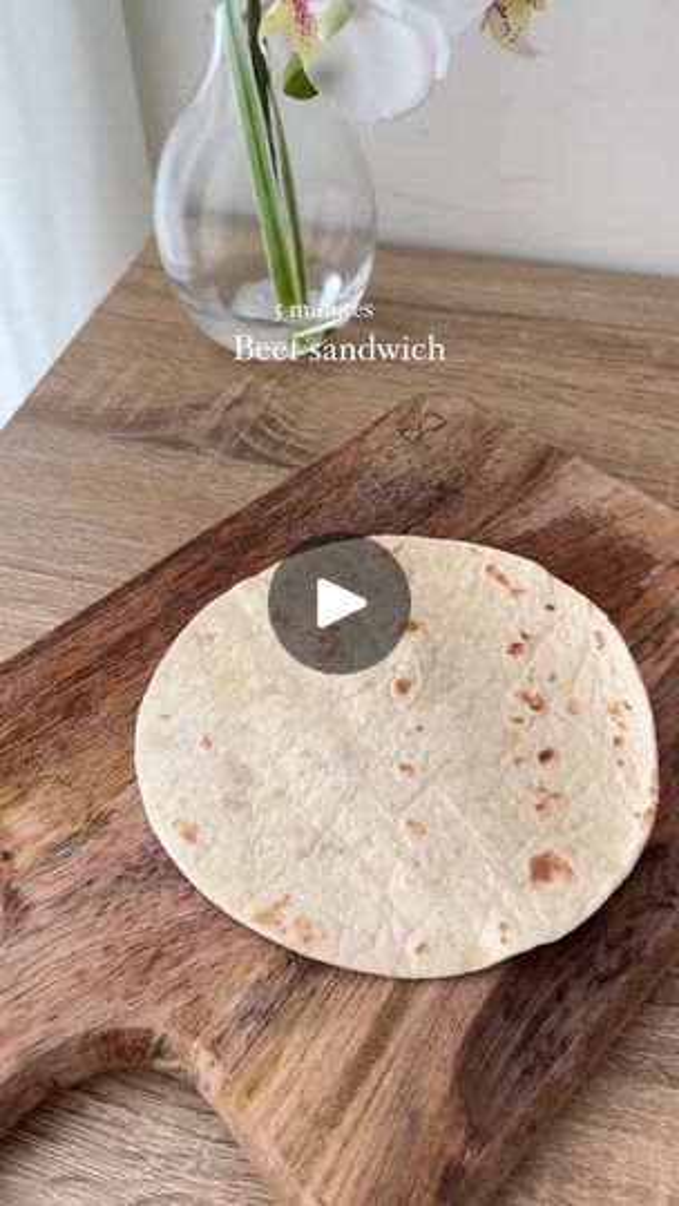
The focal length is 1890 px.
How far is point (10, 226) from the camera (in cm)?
97.7
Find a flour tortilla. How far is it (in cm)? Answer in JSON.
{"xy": [405, 769], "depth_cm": 73.6}
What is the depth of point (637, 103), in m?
0.93
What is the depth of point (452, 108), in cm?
95.9
